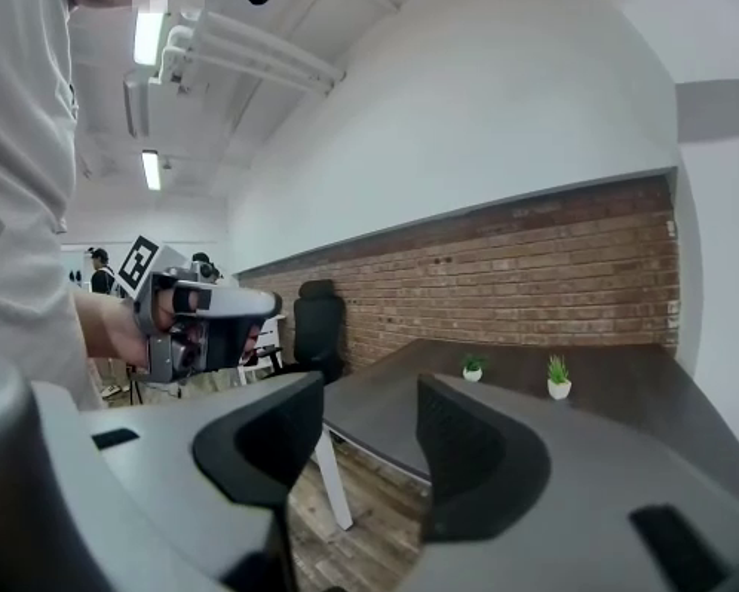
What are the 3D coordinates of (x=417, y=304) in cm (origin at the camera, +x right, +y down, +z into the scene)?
(29.2, 5.7, 134.4)

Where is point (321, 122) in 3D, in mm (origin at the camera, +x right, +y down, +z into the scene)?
(-431, -1511, 1582)

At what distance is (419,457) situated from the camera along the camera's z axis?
1.486 feet

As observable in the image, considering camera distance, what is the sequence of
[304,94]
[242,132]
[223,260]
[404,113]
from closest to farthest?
[404,113], [304,94], [242,132], [223,260]

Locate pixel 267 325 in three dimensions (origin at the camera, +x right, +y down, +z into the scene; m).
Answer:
(-0.936, 0.290, 1.975)

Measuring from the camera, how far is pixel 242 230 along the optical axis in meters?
3.42

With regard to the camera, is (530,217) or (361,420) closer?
(361,420)

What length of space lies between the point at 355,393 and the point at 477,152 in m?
1.12

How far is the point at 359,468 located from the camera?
1.25m

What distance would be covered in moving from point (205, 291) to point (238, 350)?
0.08 meters

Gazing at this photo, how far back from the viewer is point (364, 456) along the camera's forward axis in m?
1.35

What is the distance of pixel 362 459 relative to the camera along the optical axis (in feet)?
4.33

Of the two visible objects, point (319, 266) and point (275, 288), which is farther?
point (275, 288)

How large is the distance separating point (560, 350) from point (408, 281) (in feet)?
2.89

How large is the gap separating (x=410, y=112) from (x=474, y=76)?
1.322ft

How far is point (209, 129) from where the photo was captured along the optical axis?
203.4cm

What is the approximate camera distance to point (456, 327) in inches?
46.40

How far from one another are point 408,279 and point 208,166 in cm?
394.6

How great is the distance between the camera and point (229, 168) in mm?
3086

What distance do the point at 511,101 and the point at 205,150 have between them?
3795 mm

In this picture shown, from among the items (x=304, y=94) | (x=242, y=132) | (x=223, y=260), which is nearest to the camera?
(x=304, y=94)

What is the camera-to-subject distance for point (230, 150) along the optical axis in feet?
8.49
